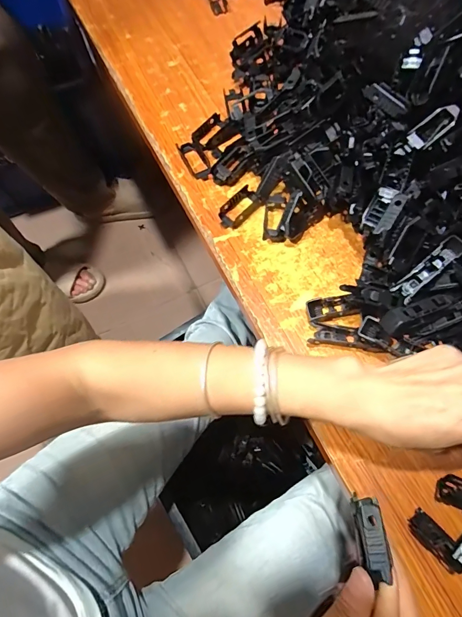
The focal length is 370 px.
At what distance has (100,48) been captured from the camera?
0.51 m

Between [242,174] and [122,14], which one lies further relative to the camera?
[122,14]

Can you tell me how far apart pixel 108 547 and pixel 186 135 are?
1.535 ft

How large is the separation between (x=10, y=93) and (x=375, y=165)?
72.1 cm

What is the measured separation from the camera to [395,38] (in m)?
0.33

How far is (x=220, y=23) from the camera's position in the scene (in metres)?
0.51

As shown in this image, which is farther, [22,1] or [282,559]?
[22,1]

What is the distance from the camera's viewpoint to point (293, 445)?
0.69 metres

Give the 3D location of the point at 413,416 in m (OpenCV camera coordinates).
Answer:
(0.119, 0.071, 0.230)

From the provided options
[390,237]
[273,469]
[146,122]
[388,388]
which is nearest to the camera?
[388,388]

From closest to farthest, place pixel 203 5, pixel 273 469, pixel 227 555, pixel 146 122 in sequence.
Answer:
pixel 227 555
pixel 146 122
pixel 203 5
pixel 273 469

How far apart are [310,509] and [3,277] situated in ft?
1.61

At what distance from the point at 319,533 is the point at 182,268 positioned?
80.1 centimetres

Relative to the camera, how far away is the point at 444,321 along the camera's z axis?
0.30m

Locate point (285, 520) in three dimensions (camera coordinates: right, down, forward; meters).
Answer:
(0.059, 0.228, 0.379)

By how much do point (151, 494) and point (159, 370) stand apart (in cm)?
27.7

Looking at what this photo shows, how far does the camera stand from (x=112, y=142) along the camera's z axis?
1037 mm

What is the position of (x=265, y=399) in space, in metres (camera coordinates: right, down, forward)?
(0.025, 0.064, 0.254)

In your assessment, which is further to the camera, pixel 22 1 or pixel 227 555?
pixel 22 1

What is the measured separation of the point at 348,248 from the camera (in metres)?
0.37

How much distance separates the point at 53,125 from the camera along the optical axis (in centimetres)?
84.1

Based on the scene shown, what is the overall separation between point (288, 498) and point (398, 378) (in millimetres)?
243

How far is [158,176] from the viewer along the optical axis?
1.08m
